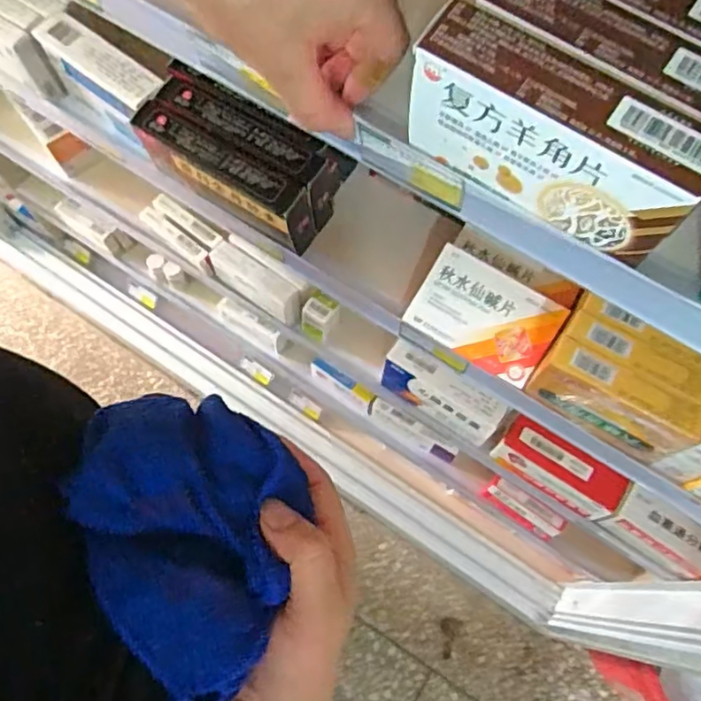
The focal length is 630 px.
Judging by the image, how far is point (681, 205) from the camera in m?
0.263

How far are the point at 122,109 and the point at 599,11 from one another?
414 millimetres

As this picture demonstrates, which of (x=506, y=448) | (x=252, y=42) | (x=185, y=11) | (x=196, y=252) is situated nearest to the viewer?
(x=252, y=42)

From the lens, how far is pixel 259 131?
0.530 meters

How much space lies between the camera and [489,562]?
3.696ft

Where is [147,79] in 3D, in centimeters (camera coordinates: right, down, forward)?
(-17.4, -23.2, 54.7)

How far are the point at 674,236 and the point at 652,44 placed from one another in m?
0.098

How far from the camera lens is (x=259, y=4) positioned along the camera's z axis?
0.289 m

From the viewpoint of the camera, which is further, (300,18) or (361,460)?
(361,460)

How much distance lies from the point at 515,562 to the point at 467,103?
98.4 centimetres

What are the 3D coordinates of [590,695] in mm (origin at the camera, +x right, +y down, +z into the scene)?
(425, 610, 1112)

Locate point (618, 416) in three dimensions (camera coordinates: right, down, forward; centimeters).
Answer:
(19.6, 4.9, 46.5)

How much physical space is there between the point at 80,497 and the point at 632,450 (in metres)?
0.409

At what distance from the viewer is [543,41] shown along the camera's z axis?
0.921ft

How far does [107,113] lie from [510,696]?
1110 millimetres

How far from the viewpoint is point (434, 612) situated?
1177 mm

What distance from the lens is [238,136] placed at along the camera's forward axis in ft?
1.742

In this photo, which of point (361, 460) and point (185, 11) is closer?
point (185, 11)

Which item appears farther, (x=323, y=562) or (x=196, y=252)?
(x=196, y=252)

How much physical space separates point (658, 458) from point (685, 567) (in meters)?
0.235

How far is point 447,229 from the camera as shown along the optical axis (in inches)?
22.85

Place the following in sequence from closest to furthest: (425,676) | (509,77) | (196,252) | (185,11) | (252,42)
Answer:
(509,77) → (252,42) → (185,11) → (196,252) → (425,676)

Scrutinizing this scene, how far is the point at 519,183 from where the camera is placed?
0.316 m
